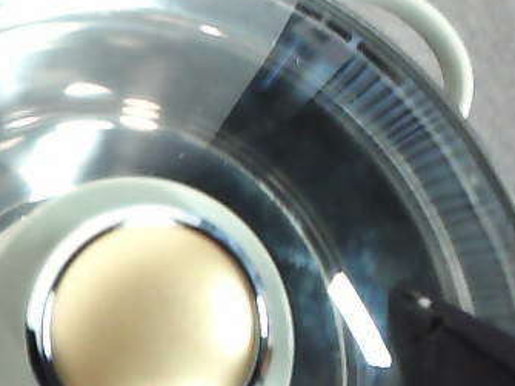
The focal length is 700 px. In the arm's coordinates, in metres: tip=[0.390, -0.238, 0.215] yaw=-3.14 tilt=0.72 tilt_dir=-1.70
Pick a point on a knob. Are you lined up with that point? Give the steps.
Knob: at (149, 334)
Spot straight below the gripper: (158, 337)
Gap right in the image: about -0.002 m
Gap up in the image: about 0.000 m
Image right, in the arm's axes = (cos(yaw), sin(yaw)) = (cos(-3.14), sin(-3.14)) = (-1.000, -0.002)
Image up, in the arm's axes = (-sin(yaw), cos(yaw)) = (0.002, -1.000)
Move = gap right * image right + gap up * image up = -0.002 * (-1.000, -0.002) + 0.000 * (0.002, -1.000) = (0.002, 0.000) m
Target = tip + move = (0.390, -0.238) + (0.002, 0.000) = (0.392, -0.238) m
Distance to move = sqrt(0.002^2 + 0.000^2) = 0.002 m
Lined up (within 0.02 m)? 0.002 < 0.02, so yes
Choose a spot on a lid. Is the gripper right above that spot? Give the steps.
Lid: at (114, 45)
Spot straight below the gripper: (158, 337)
Gap right in the image: about -0.007 m
Gap up in the image: about 0.098 m
Image right, in the arm's axes = (cos(yaw), sin(yaw)) = (cos(-3.14), sin(-3.14)) = (-1.000, -0.002)
Image up, in the arm's axes = (-sin(yaw), cos(yaw)) = (0.002, -1.000)
Move = gap right * image right + gap up * image up = -0.007 * (-1.000, -0.002) + 0.098 * (0.002, -1.000) = (0.007, -0.098) m
Target = tip + move = (0.390, -0.238) + (0.007, -0.098) = (0.397, -0.336) m
Distance to move = sqrt(0.007^2 + (-0.098)^2) = 0.098 m
Lined up (within 0.02 m)? 0.098 >= 0.02, so no
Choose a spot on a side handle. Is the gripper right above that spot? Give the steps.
Side handle: at (432, 22)
Spot straight below the gripper: (158, 337)
Gap right in the image: about 0.099 m
Gap up in the image: about 0.110 m
Image right, in the arm's axes = (cos(yaw), sin(yaw)) = (cos(-3.14), sin(-3.14)) = (-1.000, -0.002)
Image up, in the arm's axes = (-sin(yaw), cos(yaw)) = (0.002, -1.000)
Move = gap right * image right + gap up * image up = 0.099 * (-1.000, -0.002) + 0.110 * (0.002, -1.000) = (-0.099, -0.110) m
Target = tip + move = (0.390, -0.238) + (-0.099, -0.110) = (0.291, -0.348) m
Distance to move = sqrt((-0.099)^2 + (-0.110)^2) = 0.148 m
Lined up (within 0.02 m)? 0.148 >= 0.02, so no
